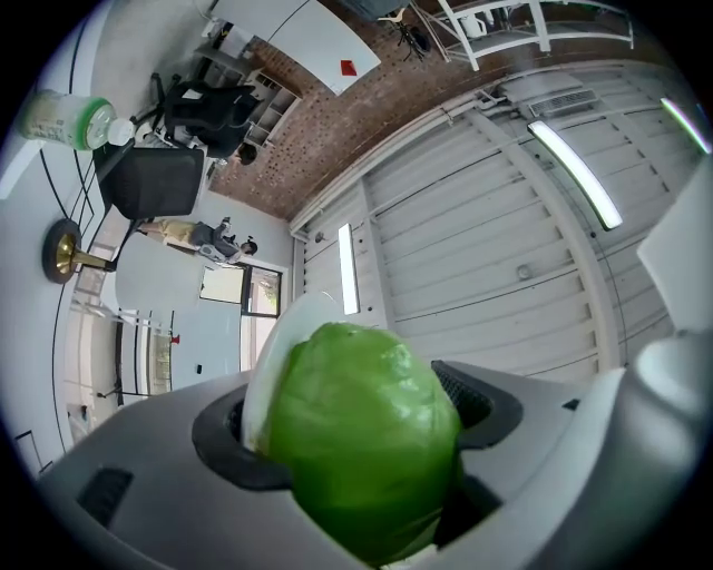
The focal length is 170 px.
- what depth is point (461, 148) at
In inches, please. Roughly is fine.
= 63
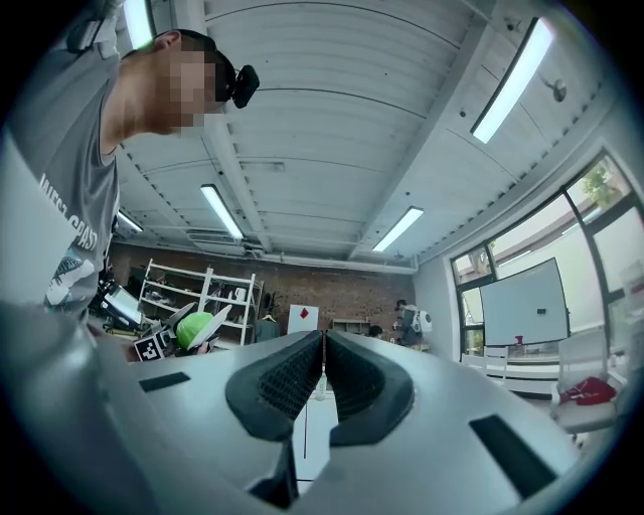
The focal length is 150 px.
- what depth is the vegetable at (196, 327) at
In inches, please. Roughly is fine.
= 10
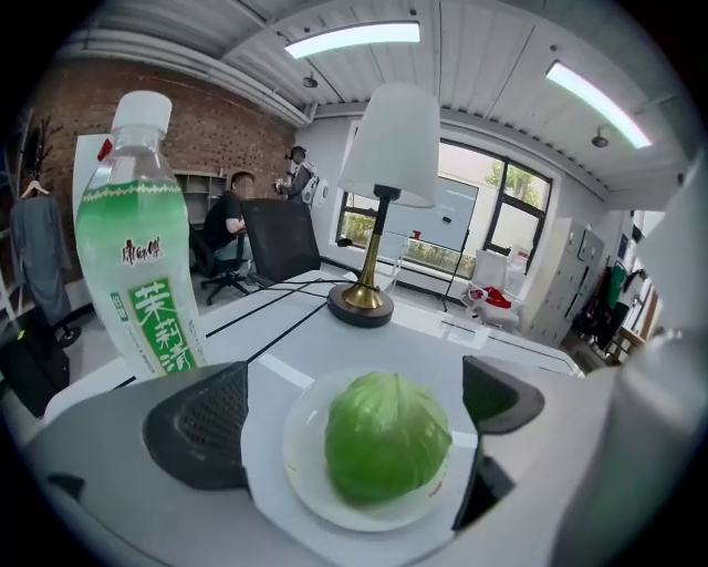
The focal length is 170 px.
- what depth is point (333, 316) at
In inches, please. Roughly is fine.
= 11
